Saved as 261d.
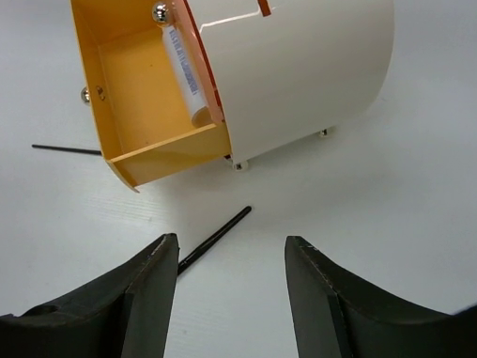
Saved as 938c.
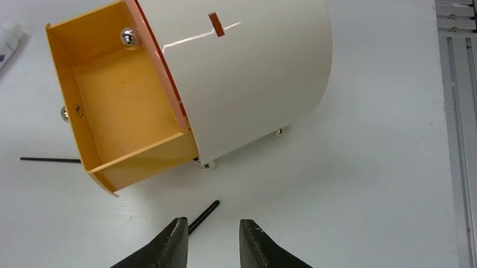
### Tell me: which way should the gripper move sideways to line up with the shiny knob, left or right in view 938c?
left

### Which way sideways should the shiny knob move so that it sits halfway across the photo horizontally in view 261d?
right

